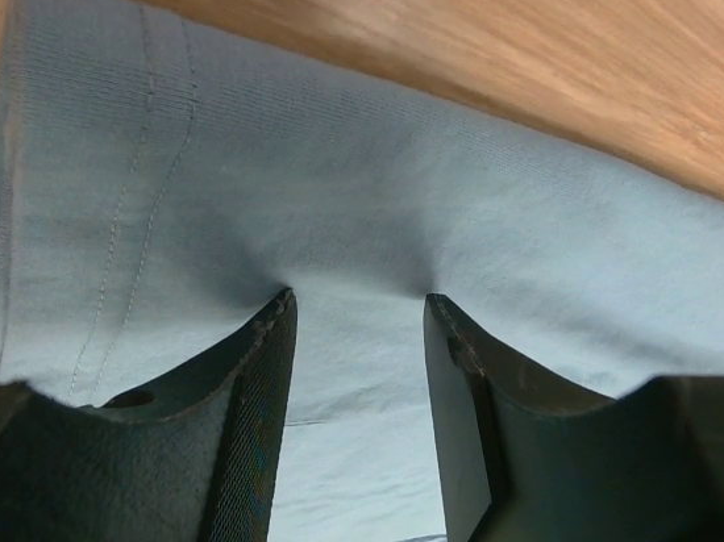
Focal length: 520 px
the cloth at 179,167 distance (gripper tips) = 0.064 meters
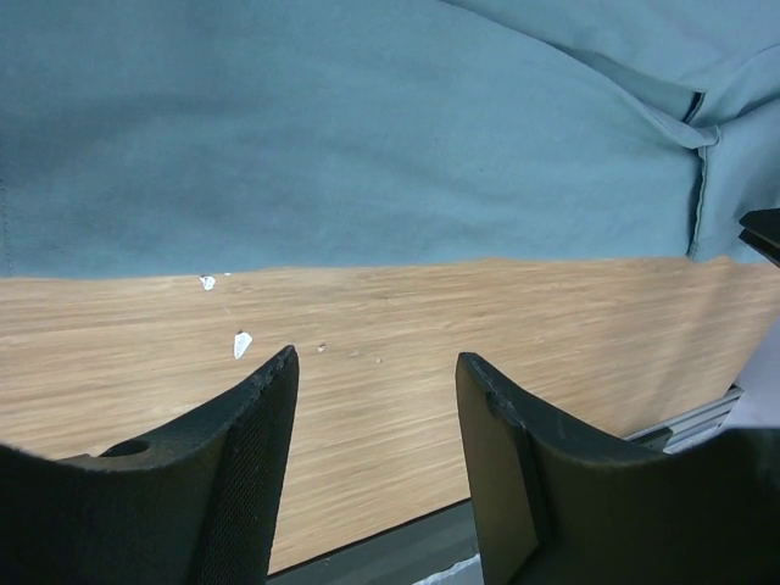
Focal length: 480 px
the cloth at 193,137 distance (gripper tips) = 0.113 meters
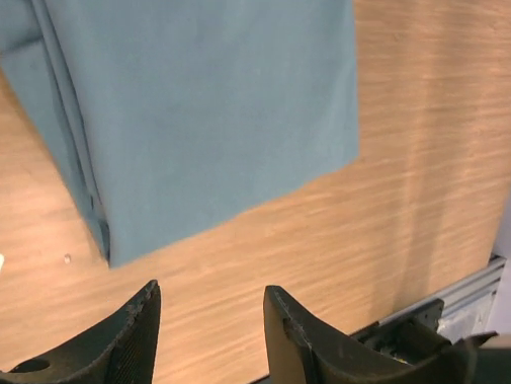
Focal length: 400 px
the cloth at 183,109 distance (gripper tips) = 0.182 meters
